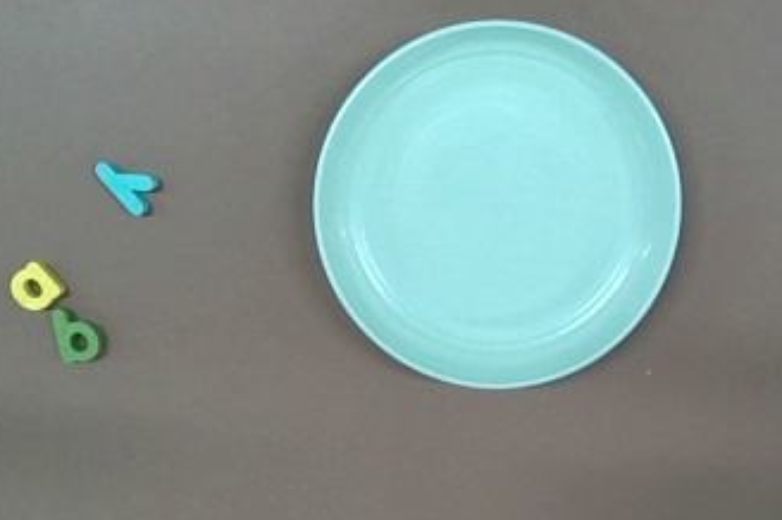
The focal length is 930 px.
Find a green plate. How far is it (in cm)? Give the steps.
Location: (497, 180)
Edges: (315, 205), (680, 205)
Size in the image = 680 - 315 = 365 px
Physical size: about 19.8 cm
Distance from the camera = focal length * physical size / size in the image = 930 * 19.8 / 365 = 50.4 cm
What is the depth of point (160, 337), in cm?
54.4
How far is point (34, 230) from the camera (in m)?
0.530
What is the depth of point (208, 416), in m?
0.555
